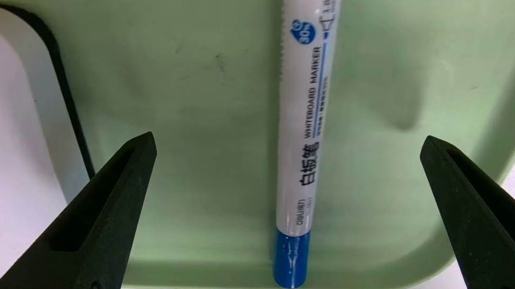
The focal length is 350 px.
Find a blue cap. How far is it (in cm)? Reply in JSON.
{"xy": [291, 250], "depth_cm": 15.3}
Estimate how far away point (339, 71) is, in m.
0.12
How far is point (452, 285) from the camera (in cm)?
19.1
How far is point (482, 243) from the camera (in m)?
0.08
